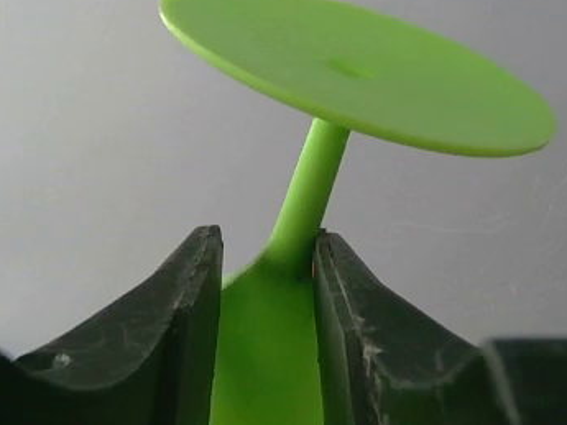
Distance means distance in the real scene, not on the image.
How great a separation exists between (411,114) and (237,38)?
3.8cm

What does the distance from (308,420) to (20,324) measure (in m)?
0.755

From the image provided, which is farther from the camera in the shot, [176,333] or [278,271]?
[278,271]

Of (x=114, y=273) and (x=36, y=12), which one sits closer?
(x=36, y=12)

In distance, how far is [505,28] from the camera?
645 millimetres

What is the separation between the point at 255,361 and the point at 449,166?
586 mm

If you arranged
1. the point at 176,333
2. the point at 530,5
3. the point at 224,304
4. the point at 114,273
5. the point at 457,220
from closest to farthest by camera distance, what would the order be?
the point at 176,333 → the point at 224,304 → the point at 530,5 → the point at 457,220 → the point at 114,273

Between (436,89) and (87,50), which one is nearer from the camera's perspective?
(436,89)

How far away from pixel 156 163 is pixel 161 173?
0.012 metres

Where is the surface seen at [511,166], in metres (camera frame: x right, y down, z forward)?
(0.240, -0.049, 0.677)

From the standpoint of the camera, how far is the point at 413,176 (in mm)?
694

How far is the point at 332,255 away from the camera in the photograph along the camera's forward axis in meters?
0.124

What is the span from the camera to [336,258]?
121 millimetres

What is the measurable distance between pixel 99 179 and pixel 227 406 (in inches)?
25.71

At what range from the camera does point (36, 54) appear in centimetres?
71.9

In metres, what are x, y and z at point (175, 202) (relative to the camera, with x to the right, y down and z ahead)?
(-0.124, -0.012, 0.737)

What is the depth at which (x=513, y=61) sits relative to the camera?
652 mm

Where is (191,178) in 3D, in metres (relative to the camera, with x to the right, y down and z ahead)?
(-0.104, -0.039, 0.728)

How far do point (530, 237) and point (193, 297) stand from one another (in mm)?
652

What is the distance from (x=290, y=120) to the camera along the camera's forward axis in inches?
27.39

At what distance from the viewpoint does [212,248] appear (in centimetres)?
12.9

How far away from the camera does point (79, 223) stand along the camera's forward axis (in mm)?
761

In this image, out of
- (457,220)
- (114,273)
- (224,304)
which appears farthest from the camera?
(114,273)
